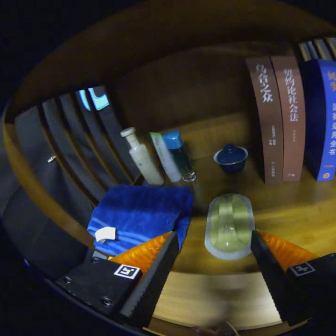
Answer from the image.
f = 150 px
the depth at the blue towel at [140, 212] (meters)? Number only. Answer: 0.242
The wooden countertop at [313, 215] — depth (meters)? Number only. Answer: 0.144
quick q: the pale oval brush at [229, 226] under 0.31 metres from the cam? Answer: Yes
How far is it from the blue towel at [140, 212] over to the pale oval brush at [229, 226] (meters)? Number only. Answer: 0.143
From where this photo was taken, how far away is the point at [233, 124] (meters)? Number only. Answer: 0.347
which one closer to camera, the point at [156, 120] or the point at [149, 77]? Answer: point at [149, 77]
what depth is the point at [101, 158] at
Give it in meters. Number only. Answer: 0.348
